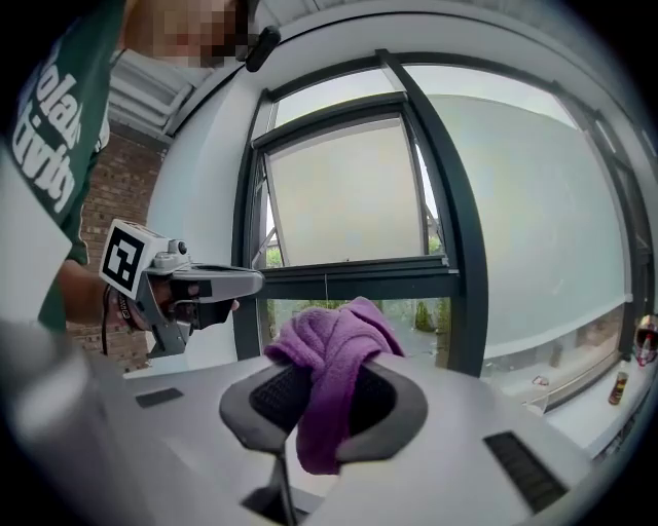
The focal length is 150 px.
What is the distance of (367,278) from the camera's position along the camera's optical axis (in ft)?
1.580

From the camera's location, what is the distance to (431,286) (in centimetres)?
41.8

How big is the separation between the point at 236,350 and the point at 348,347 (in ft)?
2.733

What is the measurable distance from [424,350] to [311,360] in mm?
630

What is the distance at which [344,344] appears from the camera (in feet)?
0.253

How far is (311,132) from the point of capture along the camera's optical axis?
0.636 metres

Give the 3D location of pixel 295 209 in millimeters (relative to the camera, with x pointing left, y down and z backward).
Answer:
(182, -313, -798)

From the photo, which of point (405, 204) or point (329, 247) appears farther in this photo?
point (329, 247)

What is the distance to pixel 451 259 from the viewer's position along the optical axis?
393 mm

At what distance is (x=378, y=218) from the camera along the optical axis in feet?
2.189

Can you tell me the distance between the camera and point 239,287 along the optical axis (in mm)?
176

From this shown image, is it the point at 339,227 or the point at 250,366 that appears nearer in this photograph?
the point at 250,366

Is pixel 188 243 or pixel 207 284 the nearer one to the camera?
pixel 207 284

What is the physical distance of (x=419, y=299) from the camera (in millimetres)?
511

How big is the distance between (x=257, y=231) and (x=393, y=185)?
68.4 centimetres

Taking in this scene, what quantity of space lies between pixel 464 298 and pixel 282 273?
62.8 centimetres

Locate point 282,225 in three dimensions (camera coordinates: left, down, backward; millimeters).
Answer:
(264, -233, -834)
